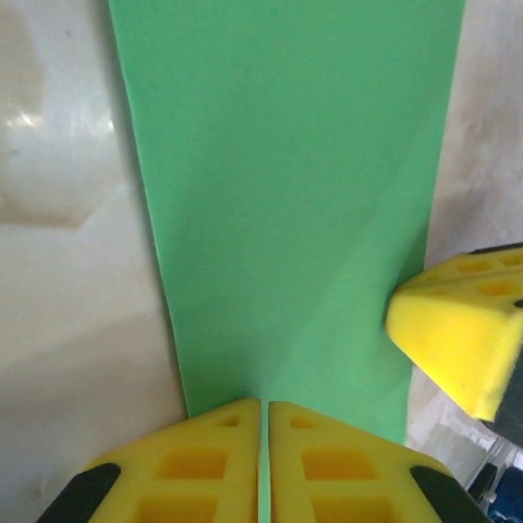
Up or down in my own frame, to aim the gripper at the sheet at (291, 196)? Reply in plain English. Go up.
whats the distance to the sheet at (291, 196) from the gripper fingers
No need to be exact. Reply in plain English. Distance is 49 millimeters.
